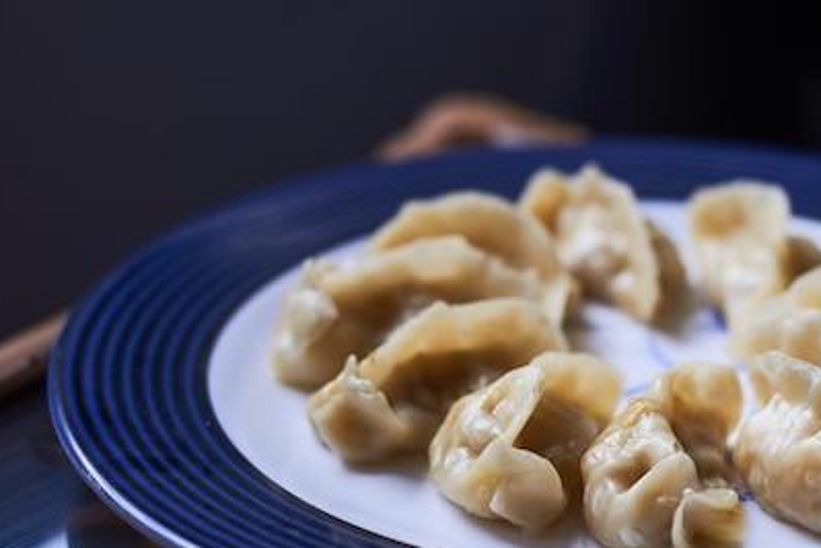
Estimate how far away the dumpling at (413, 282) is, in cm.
45.1
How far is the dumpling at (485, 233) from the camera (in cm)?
47.7
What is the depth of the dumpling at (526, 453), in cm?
39.5
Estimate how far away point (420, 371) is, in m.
0.426
